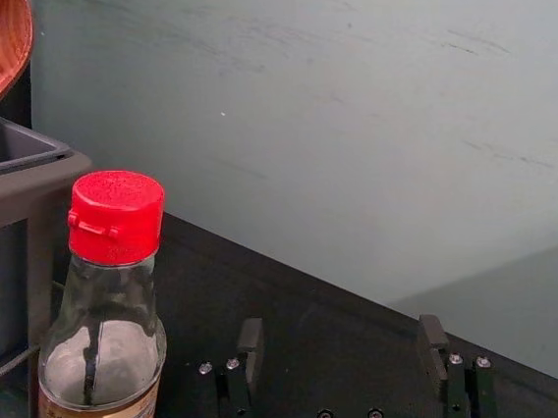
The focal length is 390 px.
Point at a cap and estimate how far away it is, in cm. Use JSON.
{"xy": [116, 210], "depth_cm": 12.0}
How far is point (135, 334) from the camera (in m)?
0.15
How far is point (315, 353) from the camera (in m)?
0.31
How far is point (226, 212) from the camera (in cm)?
75.9
